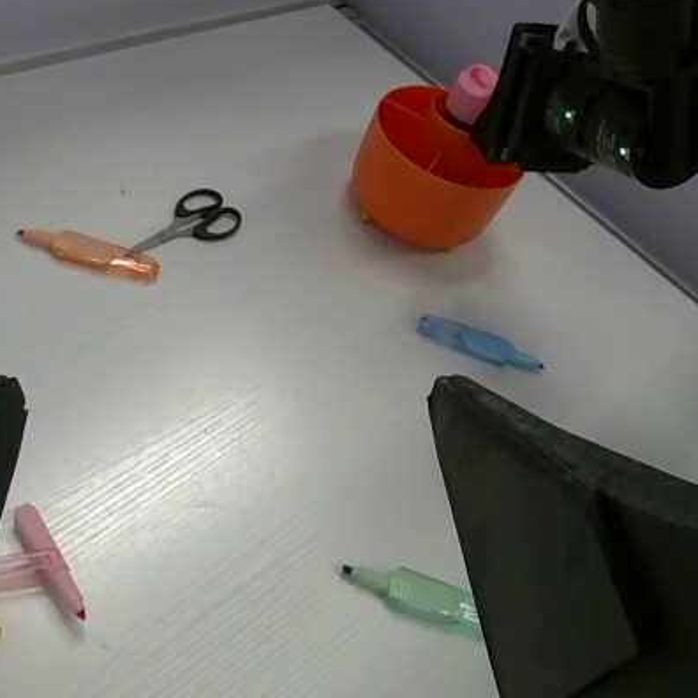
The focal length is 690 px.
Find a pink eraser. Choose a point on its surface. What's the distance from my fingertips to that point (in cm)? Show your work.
Where the fingertips would meet: at (224, 388), depth ≈ 14.9 cm
Pink eraser: at (471, 90), depth ≈ 57.2 cm
Ahead = object depth - fingertip depth = 57.2 - 14.9 = 42.3 cm
Right of the fingertips ≈ 18.9 cm
Down from the fingertips ≈ -20.2 cm
Distance = √(ahead² + right² + down²) = √(42.3² + 18.9² + (-20.2)²) = 50.5 cm
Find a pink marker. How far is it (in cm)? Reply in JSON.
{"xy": [32, 568], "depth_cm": 40.0}
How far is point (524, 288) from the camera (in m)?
0.662
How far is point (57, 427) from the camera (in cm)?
46.3
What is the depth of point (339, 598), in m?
0.437
